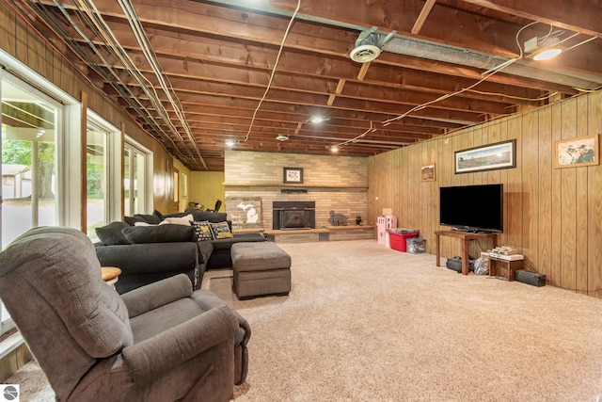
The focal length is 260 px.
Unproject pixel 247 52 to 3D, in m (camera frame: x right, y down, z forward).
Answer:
(-0.50, -1.39, 2.48)

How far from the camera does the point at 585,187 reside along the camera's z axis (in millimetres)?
3176

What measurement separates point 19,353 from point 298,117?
3844 mm

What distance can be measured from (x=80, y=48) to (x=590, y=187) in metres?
5.42

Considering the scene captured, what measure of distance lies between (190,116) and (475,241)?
17.1 ft

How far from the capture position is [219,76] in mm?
2754

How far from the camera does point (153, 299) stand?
5.79ft

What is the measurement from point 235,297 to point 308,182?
15.2ft

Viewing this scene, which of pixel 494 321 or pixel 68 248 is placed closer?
pixel 68 248

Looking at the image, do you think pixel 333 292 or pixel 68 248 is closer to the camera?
pixel 68 248

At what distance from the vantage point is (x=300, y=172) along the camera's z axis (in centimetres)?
722

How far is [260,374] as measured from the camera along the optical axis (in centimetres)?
174

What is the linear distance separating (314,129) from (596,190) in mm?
3890

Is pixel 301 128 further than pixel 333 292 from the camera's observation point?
Yes

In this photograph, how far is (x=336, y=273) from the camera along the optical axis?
405cm

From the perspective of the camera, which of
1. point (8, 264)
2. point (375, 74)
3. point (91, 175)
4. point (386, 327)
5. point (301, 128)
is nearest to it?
point (8, 264)

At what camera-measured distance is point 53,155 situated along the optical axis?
252cm

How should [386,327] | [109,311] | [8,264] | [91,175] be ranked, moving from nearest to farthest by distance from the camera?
1. [8,264]
2. [109,311]
3. [386,327]
4. [91,175]

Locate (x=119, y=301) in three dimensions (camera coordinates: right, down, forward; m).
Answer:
(-0.99, 0.55, 1.44)

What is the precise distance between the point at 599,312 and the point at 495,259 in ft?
4.06

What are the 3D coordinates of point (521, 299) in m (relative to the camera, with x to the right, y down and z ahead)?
(2.50, 1.12, 2.99)

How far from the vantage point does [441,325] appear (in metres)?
2.39

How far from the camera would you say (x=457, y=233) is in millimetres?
4203
